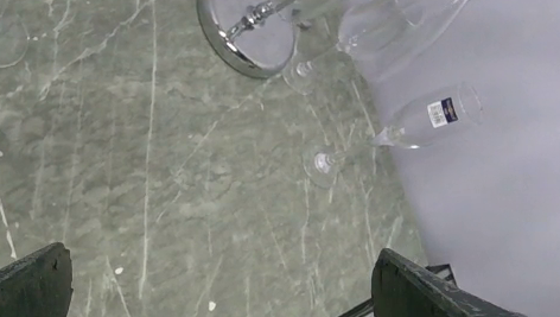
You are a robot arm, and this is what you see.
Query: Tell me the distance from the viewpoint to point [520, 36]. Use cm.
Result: Point [520, 36] sits about 74.3 cm away.
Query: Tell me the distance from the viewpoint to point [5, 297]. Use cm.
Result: Point [5, 297] sits about 10.1 cm away.
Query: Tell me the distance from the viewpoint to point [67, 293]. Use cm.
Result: Point [67, 293] sits about 13.8 cm away.
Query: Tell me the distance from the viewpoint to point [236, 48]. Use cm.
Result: Point [236, 48] sits about 63.0 cm away.
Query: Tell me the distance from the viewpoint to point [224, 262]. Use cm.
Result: Point [224, 262] sits about 53.4 cm away.
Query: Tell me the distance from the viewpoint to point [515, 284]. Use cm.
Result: Point [515, 284] sits about 78.0 cm away.
